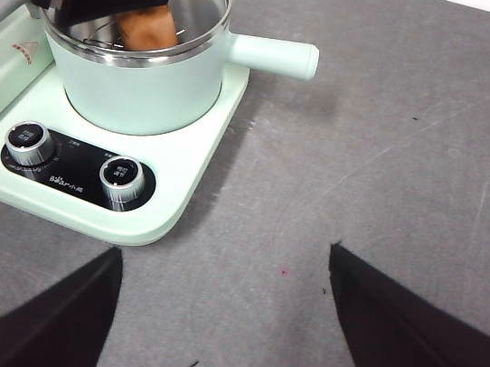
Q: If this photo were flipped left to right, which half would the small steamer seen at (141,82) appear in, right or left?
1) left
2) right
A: 2
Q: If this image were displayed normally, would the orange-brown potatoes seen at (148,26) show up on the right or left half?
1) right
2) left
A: 2
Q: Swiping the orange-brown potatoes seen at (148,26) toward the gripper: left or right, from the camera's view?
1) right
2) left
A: 1
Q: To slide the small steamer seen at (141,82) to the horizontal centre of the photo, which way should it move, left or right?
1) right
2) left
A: 1
